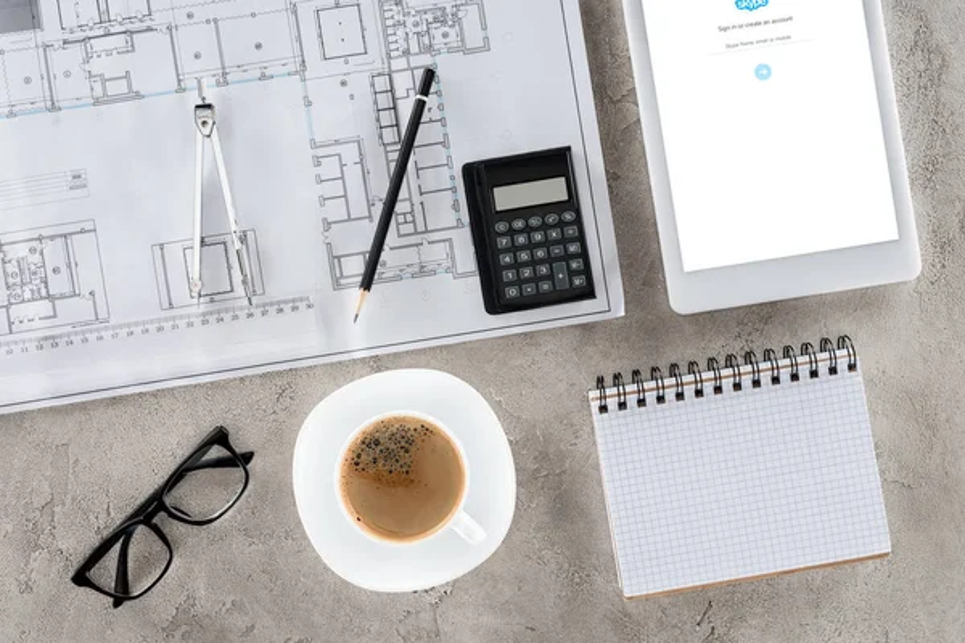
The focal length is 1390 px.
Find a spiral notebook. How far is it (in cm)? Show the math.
Position in the image: (739, 470)
Endpoints: (607, 492), (874, 447)
Apparent span = √((874 − 607)² + (492 − 447)²) = 271 px
True span ≈ 18.6 cm
Depth = focal length × true span / apparent span = 1390 × 18.6 / 271 = 95.4 cm
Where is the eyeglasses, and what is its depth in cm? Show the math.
Position in the image: (180, 503)
Endpoints: (95, 590), (235, 450)
Apparent span = √((235 − 95)² + (590 − 450)²) = 198 px
True span ≈ 13.9 cm
Depth = focal length × true span / apparent span = 1390 × 13.9 / 198 = 97.6 cm
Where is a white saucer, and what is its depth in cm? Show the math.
Position in the image: (436, 548)
Endpoints: (327, 563), (481, 396)
Apparent span = √((481 − 327)² + (563 − 396)²) = 227 px
True span ≈ 15.3 cm
Depth = focal length × true span / apparent span = 1390 × 15.3 / 227 = 93.7 cm
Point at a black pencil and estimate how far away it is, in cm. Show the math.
Position in the image: (394, 187)
Endpoints: (356, 319), (430, 68)
Apparent span = √((430 − 356)² + (319 − 68)²) = 262 px
True span ≈ 17.9 cm
Depth = focal length × true span / apparent span = 1390 × 17.9 / 262 = 95.0 cm
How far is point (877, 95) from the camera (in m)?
0.946
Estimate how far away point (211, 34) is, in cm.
96.3
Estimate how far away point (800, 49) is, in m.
0.943
